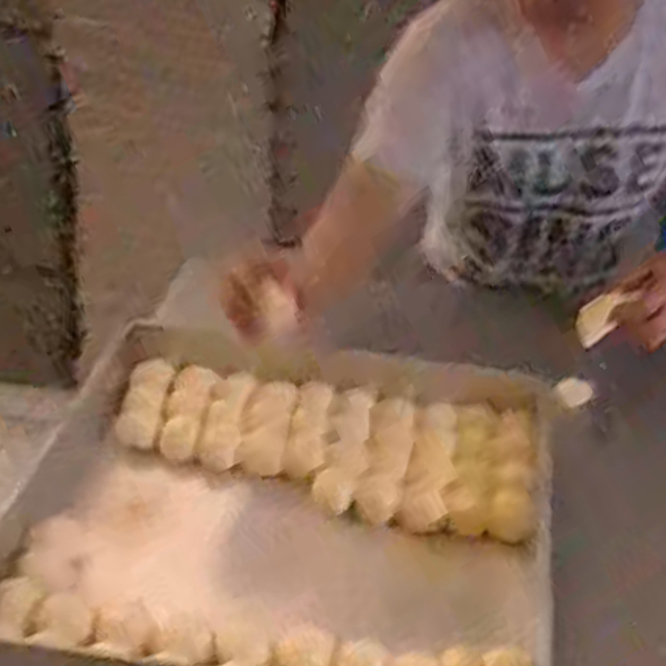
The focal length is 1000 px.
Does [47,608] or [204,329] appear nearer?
[47,608]

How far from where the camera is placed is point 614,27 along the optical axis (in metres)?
1.073

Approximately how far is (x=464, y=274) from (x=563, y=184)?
0.522 feet

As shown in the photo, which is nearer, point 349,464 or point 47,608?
point 47,608

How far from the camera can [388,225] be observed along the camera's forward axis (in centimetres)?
122.4

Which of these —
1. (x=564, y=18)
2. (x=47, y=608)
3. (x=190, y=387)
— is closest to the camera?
(x=47, y=608)

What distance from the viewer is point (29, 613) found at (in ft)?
2.336

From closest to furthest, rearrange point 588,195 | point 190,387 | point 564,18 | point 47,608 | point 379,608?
point 47,608, point 379,608, point 190,387, point 564,18, point 588,195

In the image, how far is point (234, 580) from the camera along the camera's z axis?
33.85 inches

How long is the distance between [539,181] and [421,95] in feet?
0.564

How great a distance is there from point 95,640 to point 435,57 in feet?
2.318

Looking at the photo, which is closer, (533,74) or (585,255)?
(533,74)

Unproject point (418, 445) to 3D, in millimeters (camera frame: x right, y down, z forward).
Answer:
(78, 103, 903)

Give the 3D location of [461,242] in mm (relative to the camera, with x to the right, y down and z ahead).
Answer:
(155, -108, 1225)

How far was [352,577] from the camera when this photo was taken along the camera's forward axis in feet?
2.785

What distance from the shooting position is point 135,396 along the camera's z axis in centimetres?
95.1

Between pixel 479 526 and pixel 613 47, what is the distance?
54.8cm

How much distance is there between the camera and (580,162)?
1156 mm

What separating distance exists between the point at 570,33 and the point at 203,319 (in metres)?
0.489

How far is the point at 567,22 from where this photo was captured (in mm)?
1074

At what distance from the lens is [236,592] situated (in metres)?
0.857

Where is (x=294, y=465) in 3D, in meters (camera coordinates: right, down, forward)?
(-0.035, 0.121, 0.900)

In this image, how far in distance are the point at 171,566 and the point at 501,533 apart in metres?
0.290
